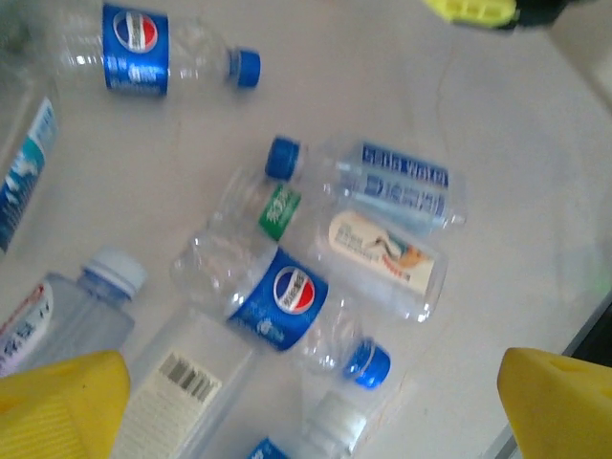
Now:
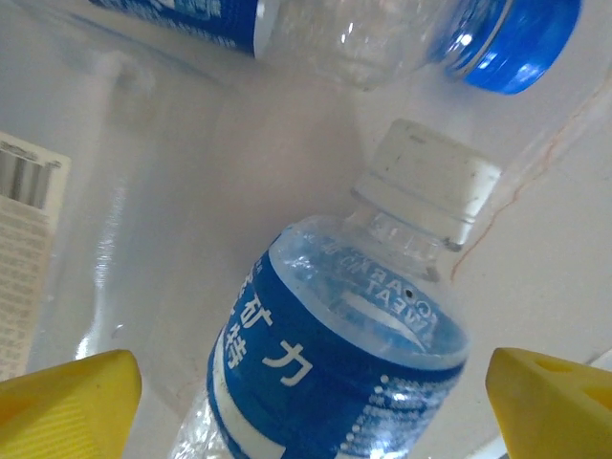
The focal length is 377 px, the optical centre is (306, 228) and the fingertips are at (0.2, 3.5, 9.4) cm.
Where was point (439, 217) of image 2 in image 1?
[346, 436]
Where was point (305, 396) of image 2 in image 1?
out of view
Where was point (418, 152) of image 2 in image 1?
[339, 406]
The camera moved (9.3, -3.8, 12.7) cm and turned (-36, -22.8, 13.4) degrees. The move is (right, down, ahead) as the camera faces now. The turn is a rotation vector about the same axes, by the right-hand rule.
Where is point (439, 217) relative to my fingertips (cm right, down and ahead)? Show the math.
Same point in image 1: (346, 436)
Lens distortion: small
With the camera's turn undone = (346, 436) rotated by (36, 22.8, -13.4) degrees = (524, 156)
Shift in x = 524 − 439 = 85 px
Pixels from centre = 524 − 306 = 218 px
Depth = (focal length × move right − pixels from centre × move ahead) / shift = (377 × 9.3 − 218 × 12.7) / 85 = (3506.1 − 2768.6) / 85 = 737.5 / 85 = 8.7 cm
Right of the camera = (x − centre x) × depth / focal length = (439 − 306) × 8.7 / 377 = 3.1 cm
Down from the camera = (y − centre y) × depth / focal length = (217 − 228) × 8.7 / 377 = -0.3 cm
Offset = (right, down, depth) − fingertips = (3.1, -0.3, 8.7) − (0.2, 3.5, 9.4) = (2.9, -3.8, -0.7) cm
Between the fingers? no
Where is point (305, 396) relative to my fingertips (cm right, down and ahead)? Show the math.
Same point in image 1: out of view, so can't triangulate
Estimated depth ≈ 8.1 cm
Right of the camera = (x − centre x) × depth / focal length = (305 − 306) × 8.1 / 377 = 0.0 cm
Down from the camera = (y − centre y) × depth / focal length = (396 − 228) × 8.1 / 377 = 3.6 cm
Offset = (right, down, depth) − fingertips = (0.0, 3.6, 8.1) − (0.2, 3.5, 9.4) = (-0.2, 0.1, -1.3) cm
Between the fingers? yes
